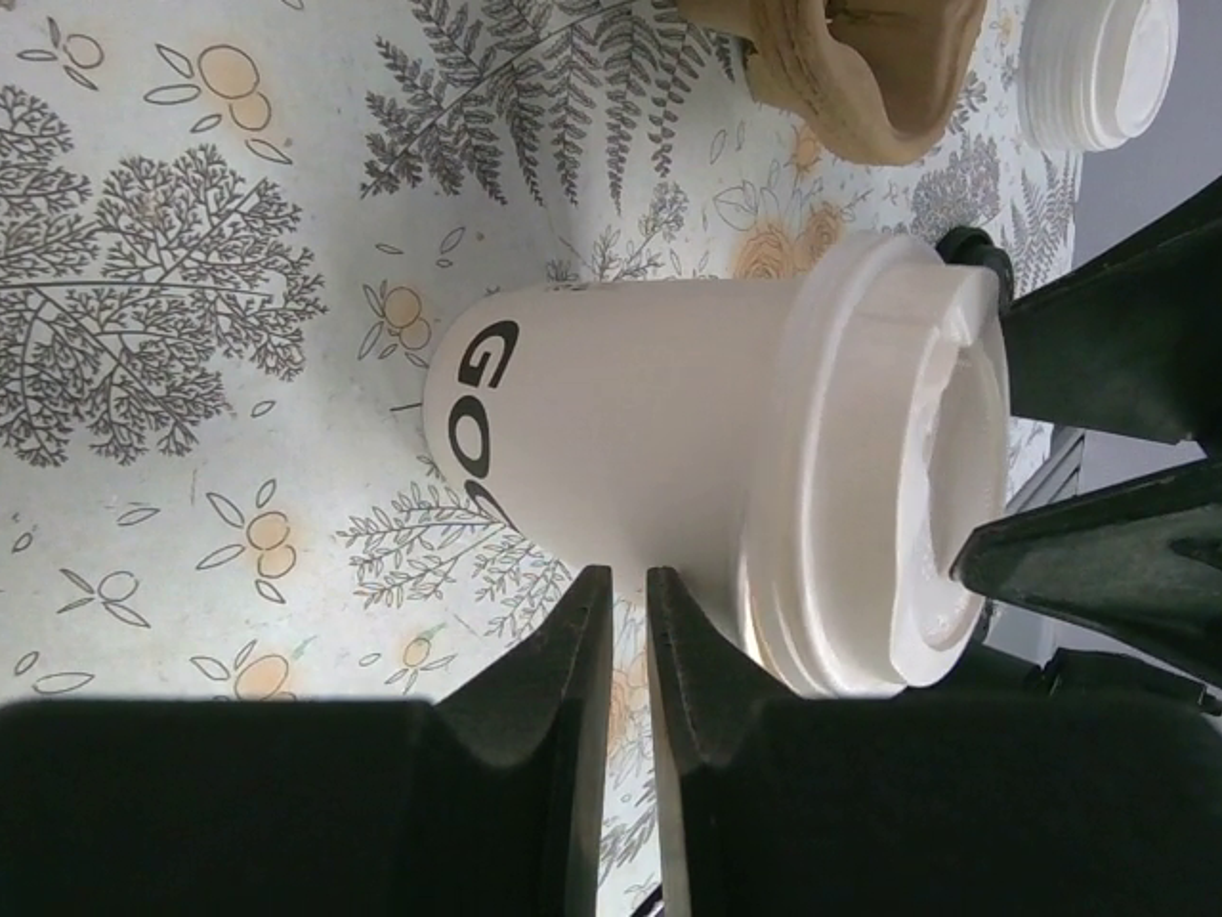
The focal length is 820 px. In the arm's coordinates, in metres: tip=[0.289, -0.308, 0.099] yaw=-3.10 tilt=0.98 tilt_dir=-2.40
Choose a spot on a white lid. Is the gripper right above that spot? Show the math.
White lid: at (890, 411)
Going straight down, the gripper lands at: (631, 570)
Error right in the picture ≈ 0.016 m
Error up in the picture ≈ 0.033 m
Picture right, in the arm's axes = (cos(yaw), sin(yaw)) = (cos(-3.10), sin(-3.10)) = (-0.999, -0.042)
Picture up, in the arm's axes = (-sin(yaw), cos(yaw)) = (0.042, -0.999)
Move = error right * picture right + error up * picture up = 0.016 * (-0.999, -0.042) + 0.033 * (0.042, -0.999) = (-0.015, -0.034) m
New position = tip + move = (0.289, -0.308) + (-0.015, -0.034) = (0.274, -0.342) m
Length of the move = sqrt((-0.015)^2 + (-0.034)^2) = 0.037 m
Lined up (within 0.02 m)? 0.037 >= 0.02, so no
